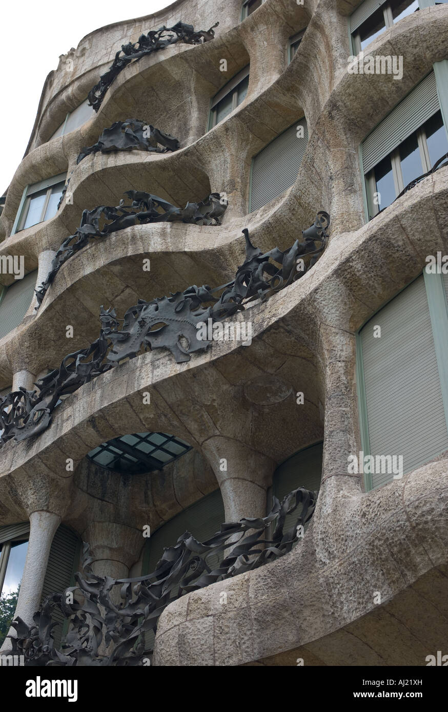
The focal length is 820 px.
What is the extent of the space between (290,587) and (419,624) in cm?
127

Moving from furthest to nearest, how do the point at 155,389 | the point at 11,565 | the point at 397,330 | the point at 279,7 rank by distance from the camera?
1. the point at 279,7
2. the point at 11,565
3. the point at 155,389
4. the point at 397,330

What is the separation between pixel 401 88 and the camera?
36.8 feet

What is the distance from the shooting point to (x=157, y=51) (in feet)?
61.8

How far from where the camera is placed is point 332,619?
23.9ft

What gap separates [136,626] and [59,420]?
12.9ft

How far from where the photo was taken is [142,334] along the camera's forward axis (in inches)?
463

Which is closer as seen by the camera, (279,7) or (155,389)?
(155,389)

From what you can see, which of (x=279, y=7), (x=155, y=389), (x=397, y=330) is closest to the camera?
(x=397, y=330)

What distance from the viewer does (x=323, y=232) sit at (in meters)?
10.9

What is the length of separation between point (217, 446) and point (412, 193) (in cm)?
439

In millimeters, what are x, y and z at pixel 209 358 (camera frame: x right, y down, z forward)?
(-191, 30, 10750)

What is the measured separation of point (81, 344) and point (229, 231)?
12.6 ft

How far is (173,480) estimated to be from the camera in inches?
532

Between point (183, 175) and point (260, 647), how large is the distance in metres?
11.3

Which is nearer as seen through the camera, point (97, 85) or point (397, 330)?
point (397, 330)

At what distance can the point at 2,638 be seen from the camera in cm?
1204

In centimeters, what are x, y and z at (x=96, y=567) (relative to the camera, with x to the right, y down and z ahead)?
(-203, 338, 1307)

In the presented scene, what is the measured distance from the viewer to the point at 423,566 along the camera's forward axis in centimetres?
662

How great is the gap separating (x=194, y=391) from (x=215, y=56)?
34.0 ft

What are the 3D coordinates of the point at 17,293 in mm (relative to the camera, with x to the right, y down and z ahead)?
(-4835, -1459, 19234)

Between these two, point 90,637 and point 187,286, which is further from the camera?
point 187,286
